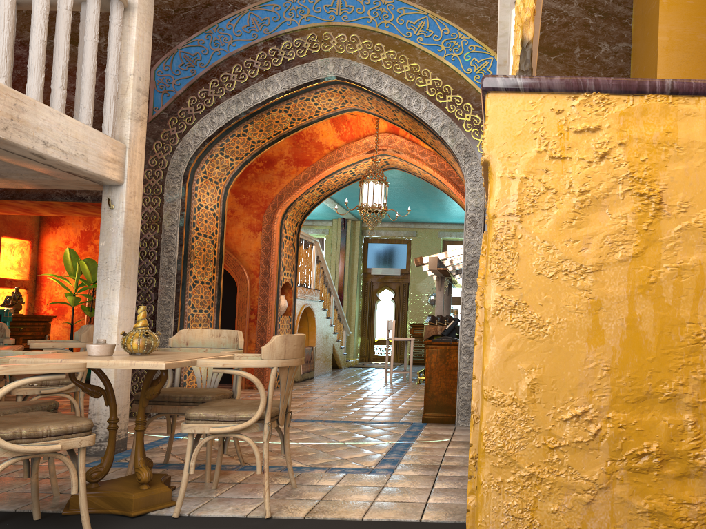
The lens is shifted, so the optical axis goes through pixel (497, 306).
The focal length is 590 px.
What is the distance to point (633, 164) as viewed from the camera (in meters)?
1.66

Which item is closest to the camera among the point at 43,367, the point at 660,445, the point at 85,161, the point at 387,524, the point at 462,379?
the point at 660,445

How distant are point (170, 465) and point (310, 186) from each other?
22.2 feet

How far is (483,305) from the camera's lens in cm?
182

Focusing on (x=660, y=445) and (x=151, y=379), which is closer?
(x=660, y=445)

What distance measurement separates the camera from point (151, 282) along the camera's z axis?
7466mm

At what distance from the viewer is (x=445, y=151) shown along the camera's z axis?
8053 mm

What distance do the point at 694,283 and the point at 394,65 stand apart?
690 centimetres

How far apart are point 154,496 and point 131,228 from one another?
281 centimetres

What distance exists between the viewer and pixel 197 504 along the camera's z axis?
399 cm

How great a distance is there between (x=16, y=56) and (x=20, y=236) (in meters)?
4.00

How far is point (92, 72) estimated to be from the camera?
495 centimetres

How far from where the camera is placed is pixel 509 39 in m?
3.27

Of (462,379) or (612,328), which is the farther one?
(462,379)

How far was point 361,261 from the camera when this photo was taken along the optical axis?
18580 millimetres

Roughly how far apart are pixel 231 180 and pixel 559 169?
814cm

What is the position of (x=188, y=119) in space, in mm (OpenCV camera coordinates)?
(-3973, -2405, 7544)

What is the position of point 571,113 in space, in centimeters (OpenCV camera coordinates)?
(21, -55, 167)

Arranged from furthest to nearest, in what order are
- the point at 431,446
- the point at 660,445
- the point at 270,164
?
the point at 270,164 > the point at 431,446 > the point at 660,445

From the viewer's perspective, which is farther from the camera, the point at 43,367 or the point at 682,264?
the point at 43,367

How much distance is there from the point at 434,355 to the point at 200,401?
332 cm

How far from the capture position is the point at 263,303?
10.6 m

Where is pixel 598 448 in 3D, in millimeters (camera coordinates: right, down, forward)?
(295, 396, 1636)
